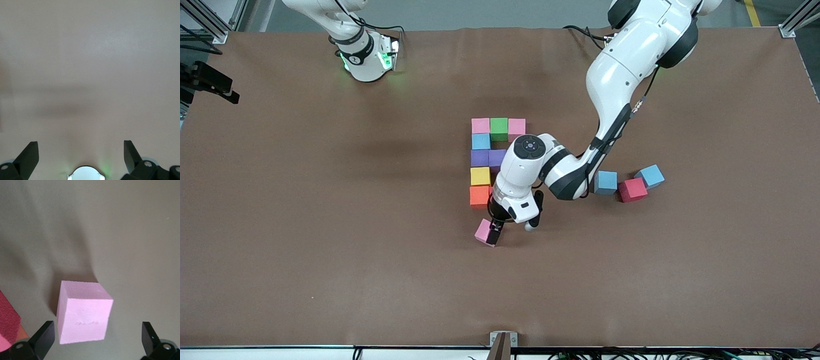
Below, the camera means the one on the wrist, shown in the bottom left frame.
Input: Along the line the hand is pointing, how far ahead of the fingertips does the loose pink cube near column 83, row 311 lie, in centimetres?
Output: 1.7 cm.
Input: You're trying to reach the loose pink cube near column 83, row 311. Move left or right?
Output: Left.
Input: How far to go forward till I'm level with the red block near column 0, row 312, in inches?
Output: 0.2 in.
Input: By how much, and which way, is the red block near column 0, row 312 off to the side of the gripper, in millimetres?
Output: Left 112 mm.
